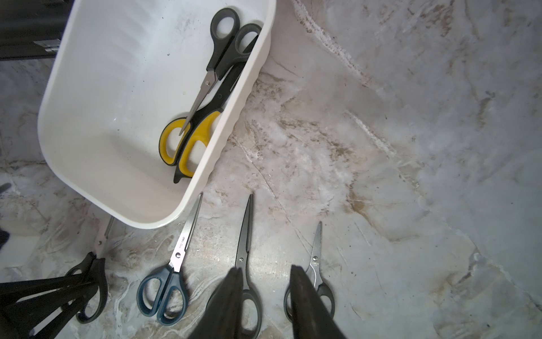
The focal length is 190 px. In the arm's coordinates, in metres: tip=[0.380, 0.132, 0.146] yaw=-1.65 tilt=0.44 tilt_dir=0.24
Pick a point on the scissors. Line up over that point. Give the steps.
Scissors: at (170, 276)
Spot straight below the gripper: (284, 208)
Gap right in the image ≈ -0.146 m
Gap up in the image ≈ -0.088 m
Image right, in the arm's axes = (cos(yaw), sin(yaw)) = (cos(-1.65), sin(-1.65)) = (-0.079, -0.997)
Image up, in the arm's axes = (-sin(yaw), cos(yaw)) = (0.997, -0.079)
Move = gap right × image right + gap up × image up = -0.146 × (-0.079, -0.997) + (-0.088) × (0.997, -0.079) = (-0.076, 0.153) m
Goal = tip + move = (0.380, 0.132) + (-0.076, 0.153) = (0.304, 0.285) m
Length of the move = √((-0.076)² + 0.153²) = 0.171 m
Lined up before moving (within 0.02 m)? 0.171 ≥ 0.02, so no
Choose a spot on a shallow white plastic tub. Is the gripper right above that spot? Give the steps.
Shallow white plastic tub: at (136, 51)
Spot straight below the gripper: (284, 208)
Gap right in the image ≈ -0.175 m
Gap up in the image ≈ 0.171 m
Image right, in the arm's axes = (cos(yaw), sin(yaw)) = (cos(-1.65), sin(-1.65)) = (-0.079, -0.997)
Image up, in the arm's axes = (-sin(yaw), cos(yaw)) = (0.997, -0.079)
Move = gap right × image right + gap up × image up = -0.175 × (-0.079, -0.997) + 0.171 × (0.997, -0.079) = (0.184, 0.161) m
Goal = tip + move = (0.380, 0.132) + (0.184, 0.161) = (0.564, 0.293) m
Length of the move = √(0.184² + 0.161²) = 0.244 m
Lined up (within 0.02 m)? 0.244 ≥ 0.02, so no
